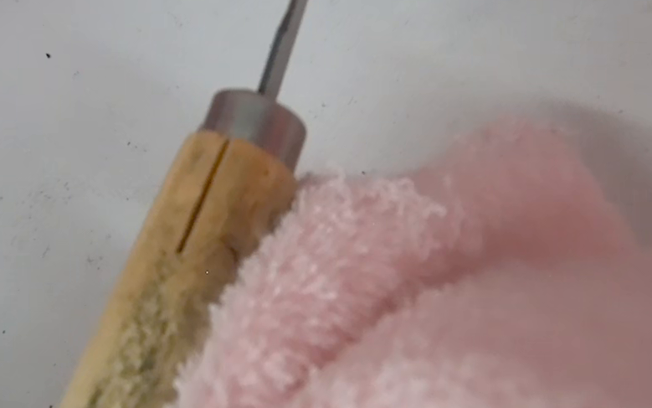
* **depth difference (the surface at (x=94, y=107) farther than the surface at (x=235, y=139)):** 174 mm.
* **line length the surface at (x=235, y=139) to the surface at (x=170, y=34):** 198 mm.
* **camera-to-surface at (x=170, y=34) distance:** 260 mm.
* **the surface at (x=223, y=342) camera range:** 64 mm.
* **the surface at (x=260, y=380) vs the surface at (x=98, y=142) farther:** The surface at (x=98, y=142).
